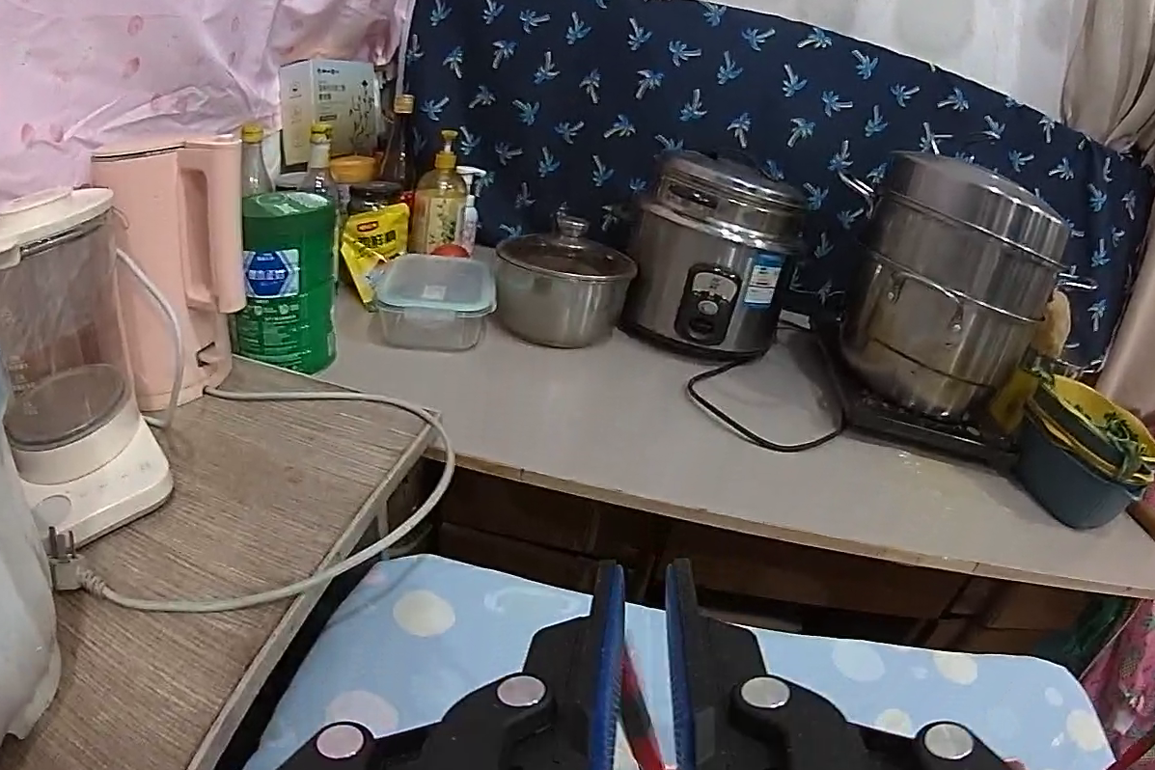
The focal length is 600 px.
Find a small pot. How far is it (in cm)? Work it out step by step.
Pixel: (560, 285)
Opposite edges: (497, 257), (621, 306)
Size in pixels = √((621 − 497)² + (306 − 257)²) = 133 px
Actual size ≈ 17.3 cm
Depth = focal length × actual size ÷ size in pixels = 600 × 17.3 ÷ 133 = 78.0 cm
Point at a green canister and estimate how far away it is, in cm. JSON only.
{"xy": [287, 229], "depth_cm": 47.4}
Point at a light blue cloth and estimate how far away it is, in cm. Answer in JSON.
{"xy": [426, 629], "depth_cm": 39.3}
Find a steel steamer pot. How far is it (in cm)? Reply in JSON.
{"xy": [951, 289], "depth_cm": 62.8}
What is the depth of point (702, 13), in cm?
79.8
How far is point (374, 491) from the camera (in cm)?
41.7
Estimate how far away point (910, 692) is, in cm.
41.9
